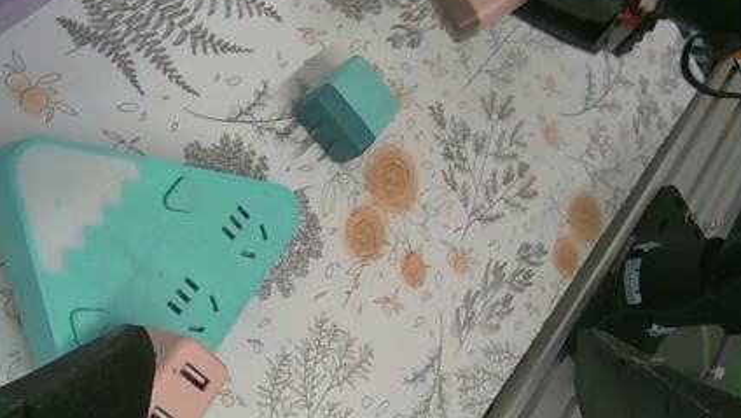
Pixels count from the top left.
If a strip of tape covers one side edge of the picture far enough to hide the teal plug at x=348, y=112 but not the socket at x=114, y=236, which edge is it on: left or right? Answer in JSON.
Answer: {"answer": "right"}
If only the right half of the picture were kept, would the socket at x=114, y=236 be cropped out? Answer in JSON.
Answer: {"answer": "yes"}
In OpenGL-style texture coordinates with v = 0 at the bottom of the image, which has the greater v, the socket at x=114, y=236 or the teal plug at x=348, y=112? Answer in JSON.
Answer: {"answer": "the teal plug"}
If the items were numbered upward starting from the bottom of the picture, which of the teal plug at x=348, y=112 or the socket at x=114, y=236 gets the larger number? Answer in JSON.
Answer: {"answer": "the teal plug"}
